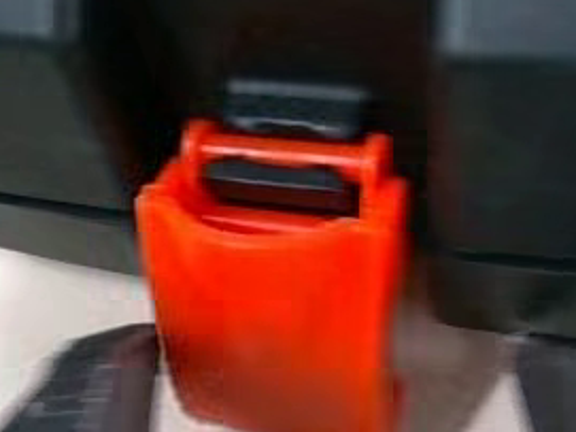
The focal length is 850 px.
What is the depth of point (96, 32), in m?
0.084
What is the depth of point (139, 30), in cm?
9.0
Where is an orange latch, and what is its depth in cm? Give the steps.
Location: (275, 296)
Edges: (150, 279), (398, 292)
Span in the image = √((398 − 150)² + (292 − 279)²) = 248 px
Actual span ≈ 2.8 cm
Depth = focal length × actual span ÷ span in the image = 850 × 2.8 ÷ 248 = 9.6 cm
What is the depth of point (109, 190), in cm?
9.9
